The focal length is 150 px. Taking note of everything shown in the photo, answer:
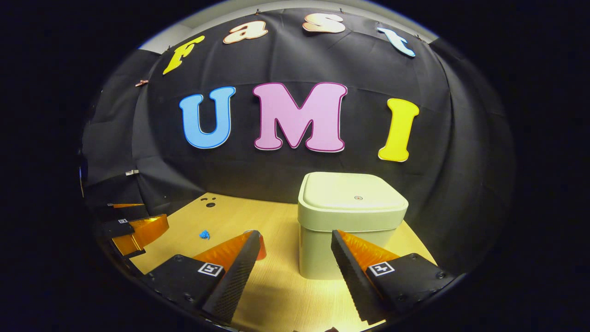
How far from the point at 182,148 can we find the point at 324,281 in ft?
2.91

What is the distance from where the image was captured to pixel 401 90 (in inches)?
15.19

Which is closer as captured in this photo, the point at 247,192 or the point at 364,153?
the point at 364,153

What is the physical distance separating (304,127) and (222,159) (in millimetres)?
409

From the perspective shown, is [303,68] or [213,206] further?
[213,206]

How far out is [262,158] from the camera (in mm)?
610

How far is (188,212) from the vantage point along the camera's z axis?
62.3 cm

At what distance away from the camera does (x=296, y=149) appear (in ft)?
1.86

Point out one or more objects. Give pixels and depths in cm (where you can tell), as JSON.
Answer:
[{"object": "orange pop can", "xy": [262, 250]}, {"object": "pale bin", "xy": [318, 251], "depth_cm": 22.9}, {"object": "small blue crumpled paper", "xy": [204, 234], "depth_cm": 44.3}]

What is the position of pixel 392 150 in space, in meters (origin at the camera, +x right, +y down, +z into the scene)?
(0.398, -0.095, 0.507)

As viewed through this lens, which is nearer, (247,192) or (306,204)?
(306,204)

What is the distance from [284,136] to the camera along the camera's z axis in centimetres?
54.8

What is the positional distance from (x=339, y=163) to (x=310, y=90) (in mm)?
336

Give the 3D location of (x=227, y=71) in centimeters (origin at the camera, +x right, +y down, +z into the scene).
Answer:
(-28.3, -47.4, 43.9)

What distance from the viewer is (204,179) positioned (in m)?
0.72

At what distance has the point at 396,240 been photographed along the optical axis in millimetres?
386

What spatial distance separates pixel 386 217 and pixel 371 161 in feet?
1.36

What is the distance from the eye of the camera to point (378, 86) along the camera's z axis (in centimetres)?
40.4
